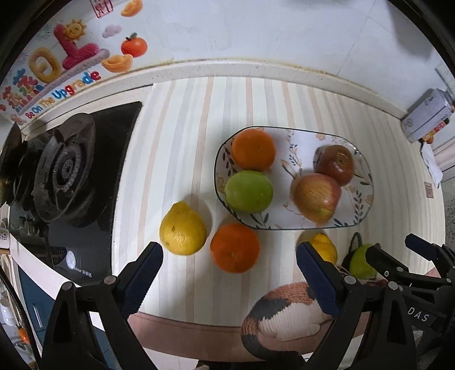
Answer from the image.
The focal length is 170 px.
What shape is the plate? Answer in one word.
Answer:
Oval
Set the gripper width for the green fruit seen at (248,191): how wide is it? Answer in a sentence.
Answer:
I'd put it at 60 mm.
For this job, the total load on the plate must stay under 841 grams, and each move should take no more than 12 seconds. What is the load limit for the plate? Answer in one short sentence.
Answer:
The load must stay under 841 grams.
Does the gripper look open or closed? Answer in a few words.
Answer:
It looks open.
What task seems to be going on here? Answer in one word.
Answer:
Sorting
